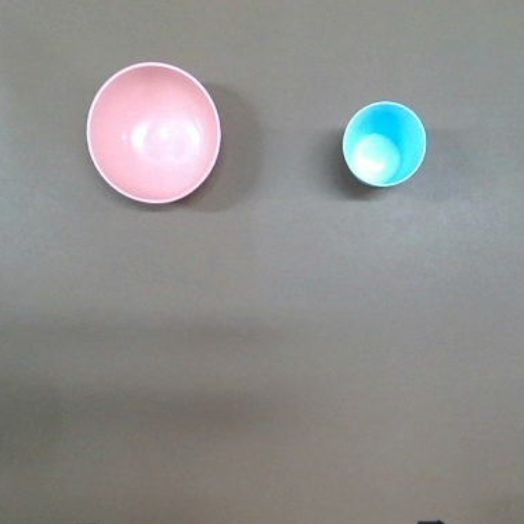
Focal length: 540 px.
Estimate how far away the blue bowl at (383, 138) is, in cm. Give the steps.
Actual span ≈ 8.5 cm
Edge pixels: (385, 101), (385, 185)
Span in the image = 185 - 101 = 84 px
Distance from the camera = focal length * actual span / span in the image = 540 * 8.5 / 84 = 54.6 cm
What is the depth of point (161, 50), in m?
0.567
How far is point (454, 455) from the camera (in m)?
0.616
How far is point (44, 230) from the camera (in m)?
0.601
